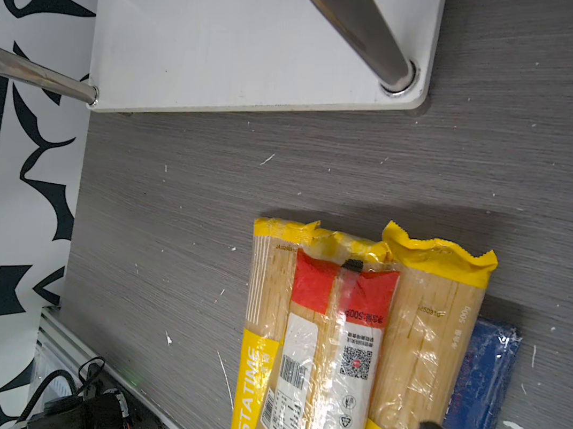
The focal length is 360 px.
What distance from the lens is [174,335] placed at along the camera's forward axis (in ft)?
1.696

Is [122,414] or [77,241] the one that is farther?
[77,241]

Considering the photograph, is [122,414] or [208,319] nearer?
[208,319]

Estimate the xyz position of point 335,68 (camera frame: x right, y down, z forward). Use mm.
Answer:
(42, -125, 345)

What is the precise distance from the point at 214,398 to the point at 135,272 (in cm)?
23.5

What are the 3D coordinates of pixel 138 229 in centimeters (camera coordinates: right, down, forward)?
(-24.8, 2.4, 57.6)

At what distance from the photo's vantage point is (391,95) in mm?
315

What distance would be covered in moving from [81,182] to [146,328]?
1.052 feet

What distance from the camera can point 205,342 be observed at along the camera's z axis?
485mm

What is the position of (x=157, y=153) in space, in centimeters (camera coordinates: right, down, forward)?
(-21.2, -9.1, 56.7)

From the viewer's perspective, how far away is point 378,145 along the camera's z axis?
388mm

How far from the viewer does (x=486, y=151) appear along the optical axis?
0.339 metres

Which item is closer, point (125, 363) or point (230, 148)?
point (230, 148)

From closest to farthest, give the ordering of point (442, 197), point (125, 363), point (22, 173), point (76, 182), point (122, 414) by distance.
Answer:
point (442, 197)
point (122, 414)
point (125, 363)
point (22, 173)
point (76, 182)

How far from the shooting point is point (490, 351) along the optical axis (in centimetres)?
29.7

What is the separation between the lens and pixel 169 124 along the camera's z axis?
1.826 ft

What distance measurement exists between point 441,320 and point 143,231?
455mm

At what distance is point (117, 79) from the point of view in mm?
512

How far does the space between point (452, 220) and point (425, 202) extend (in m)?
0.029

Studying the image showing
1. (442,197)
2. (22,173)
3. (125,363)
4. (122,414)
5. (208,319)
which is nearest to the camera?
(442,197)

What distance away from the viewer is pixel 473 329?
0.293 meters

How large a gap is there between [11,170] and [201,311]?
0.450 meters

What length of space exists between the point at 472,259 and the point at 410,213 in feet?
0.278
